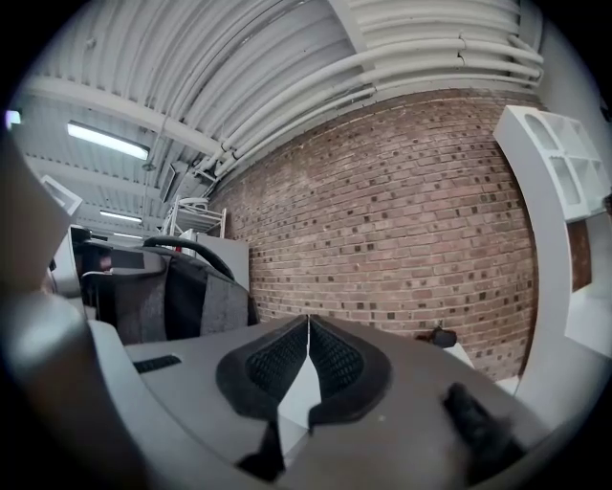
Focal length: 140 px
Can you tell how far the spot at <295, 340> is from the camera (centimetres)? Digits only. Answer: 8.8
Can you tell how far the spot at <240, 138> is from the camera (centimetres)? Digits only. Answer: 127.3
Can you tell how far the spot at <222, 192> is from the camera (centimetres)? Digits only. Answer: 197.9
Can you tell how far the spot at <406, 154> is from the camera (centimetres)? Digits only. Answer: 74.5
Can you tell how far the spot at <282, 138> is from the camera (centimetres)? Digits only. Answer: 133.0
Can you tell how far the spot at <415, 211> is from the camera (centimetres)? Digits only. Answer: 71.0
